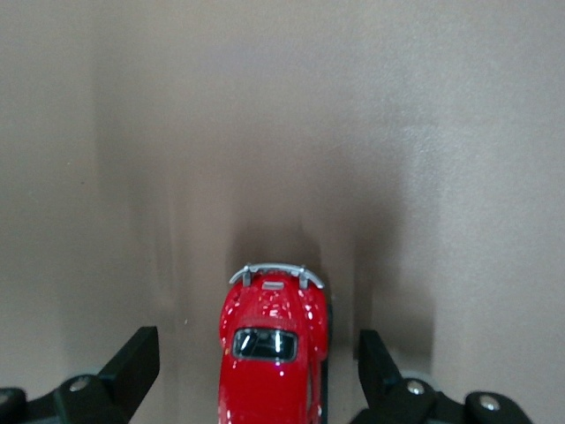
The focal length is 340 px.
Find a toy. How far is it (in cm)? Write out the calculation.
Location: (274, 320)
Opposite edges: (221, 343), (327, 343)
Apparent size = 327 − 221 = 106 px
Physical size ≈ 3.9 cm
Distance from the camera = focal length × physical size ÷ apparent size = 340 × 3.9 ÷ 106 = 12.5 cm
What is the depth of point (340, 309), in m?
0.148
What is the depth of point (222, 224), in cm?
15.2
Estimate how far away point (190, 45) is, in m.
0.145
